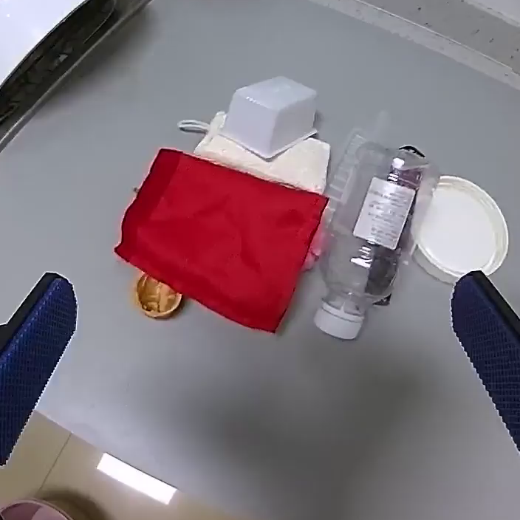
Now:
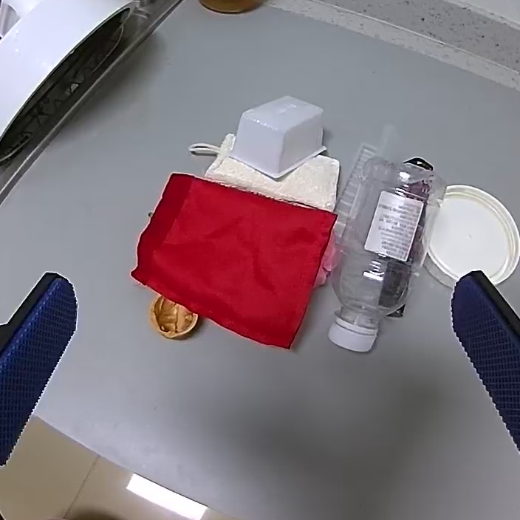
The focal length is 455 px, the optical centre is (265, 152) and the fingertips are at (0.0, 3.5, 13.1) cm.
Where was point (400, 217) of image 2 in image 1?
[390, 204]
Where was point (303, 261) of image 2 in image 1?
[291, 244]
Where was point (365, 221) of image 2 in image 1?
[355, 206]
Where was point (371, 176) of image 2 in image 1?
[364, 161]
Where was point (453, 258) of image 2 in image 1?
[441, 249]
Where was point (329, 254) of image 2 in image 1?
[318, 238]
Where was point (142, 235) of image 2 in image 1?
[127, 211]
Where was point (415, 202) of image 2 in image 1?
[406, 190]
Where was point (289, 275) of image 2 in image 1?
[277, 258]
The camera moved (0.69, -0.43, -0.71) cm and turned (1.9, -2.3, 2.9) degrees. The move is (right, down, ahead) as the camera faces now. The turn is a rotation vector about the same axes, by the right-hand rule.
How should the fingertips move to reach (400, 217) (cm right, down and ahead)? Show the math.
In image 1: (390, 204)
Lens distortion: small
Without the rotation = (390, 204) rotated by (-1.9, 2.3, -2.9) degrees = (413, 213)
Disparity in x = 413 - 400 = 13 px
Pixels from centre = 413 - 265 = 148 px
Depth = (focal length * move right - pixels from centre * move ahead) / disparity = (455 * 0.69 - 148 * (-0.71)) / 13 = (313.95 - (-105.08)) / 13 = 419.03 / 13 = 32.2 cm
Right of the camera ≈ 9.9 cm
Down from the camera ≈ 4.7 cm
Offset = (right, down, depth) - fingertips = (9.9, 4.7, 32.2) - (0.0, 3.5, 13.1) = (9.9, 1.2, 19.1) cm
Between the fingers? no
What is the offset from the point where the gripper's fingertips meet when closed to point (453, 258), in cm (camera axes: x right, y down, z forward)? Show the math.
In image 1: (441, 249)
Lens distortion: too large to triangulate
Depth ≈ 33.8 cm
Right of the camera ≈ 15.1 cm
Down from the camera ≈ 8.6 cm
Offset = (right, down, depth) - fingertips = (15.1, 8.6, 33.8) - (0.0, 3.5, 13.1) = (15.1, 5.1, 20.7) cm
Between the fingers? no
